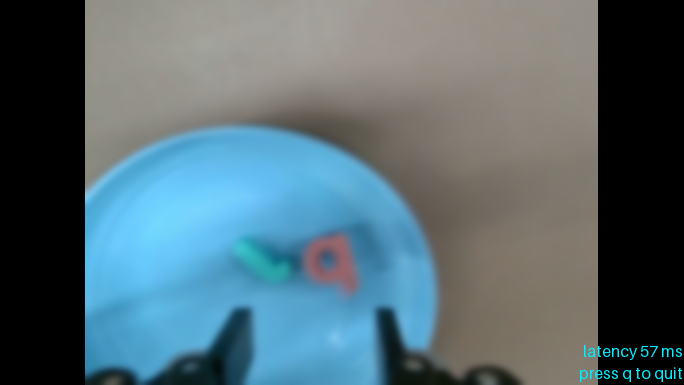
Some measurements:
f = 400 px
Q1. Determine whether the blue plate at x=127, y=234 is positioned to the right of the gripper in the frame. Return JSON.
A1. {"estimate": false}

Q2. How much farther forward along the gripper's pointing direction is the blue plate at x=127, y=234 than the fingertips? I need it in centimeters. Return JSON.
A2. {"estimate_cm": 4.8}

